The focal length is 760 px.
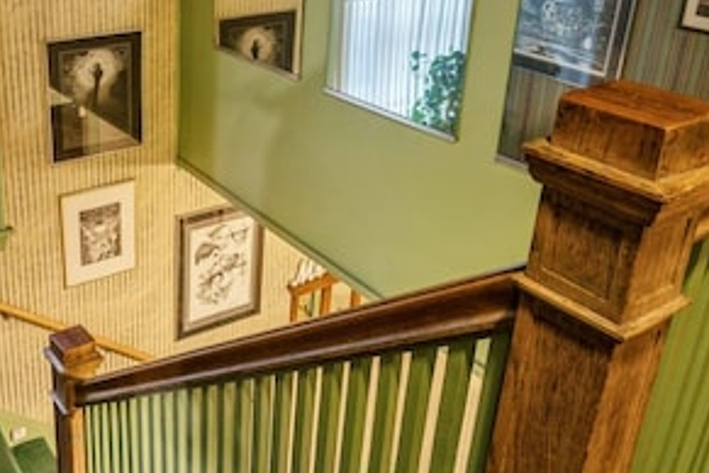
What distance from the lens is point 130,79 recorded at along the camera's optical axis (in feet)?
12.4

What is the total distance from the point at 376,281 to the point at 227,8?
4.89ft

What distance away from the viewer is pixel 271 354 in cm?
161

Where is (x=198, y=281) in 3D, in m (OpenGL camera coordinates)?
(-0.98, -0.28, -4.78)

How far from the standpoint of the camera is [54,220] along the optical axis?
3.86 metres

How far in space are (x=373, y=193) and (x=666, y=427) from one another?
5.97 feet

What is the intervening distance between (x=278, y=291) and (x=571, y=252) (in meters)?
4.42

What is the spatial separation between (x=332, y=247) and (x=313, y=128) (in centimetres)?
52

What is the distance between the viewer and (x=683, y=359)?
1.29 metres

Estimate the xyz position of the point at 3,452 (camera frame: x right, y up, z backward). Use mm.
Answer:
(-1867, -1153, -3983)

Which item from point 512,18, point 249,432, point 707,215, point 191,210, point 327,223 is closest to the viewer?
point 707,215

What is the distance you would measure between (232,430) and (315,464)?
14.5 inches

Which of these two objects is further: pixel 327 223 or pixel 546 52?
pixel 327 223

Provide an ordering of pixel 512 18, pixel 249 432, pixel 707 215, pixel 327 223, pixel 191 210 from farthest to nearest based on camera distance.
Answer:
pixel 191 210, pixel 327 223, pixel 512 18, pixel 249 432, pixel 707 215

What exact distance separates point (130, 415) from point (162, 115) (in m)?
2.04

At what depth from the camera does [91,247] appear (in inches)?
161

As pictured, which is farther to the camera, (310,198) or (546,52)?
(310,198)

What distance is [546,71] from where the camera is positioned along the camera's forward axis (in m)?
2.51

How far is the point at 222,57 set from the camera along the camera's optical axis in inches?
144

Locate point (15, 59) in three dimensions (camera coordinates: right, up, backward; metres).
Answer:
(-1.59, 0.82, -3.32)

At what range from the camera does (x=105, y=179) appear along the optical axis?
13.0 ft

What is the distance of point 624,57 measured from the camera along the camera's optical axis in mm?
2548

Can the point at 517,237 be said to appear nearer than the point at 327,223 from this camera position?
Yes
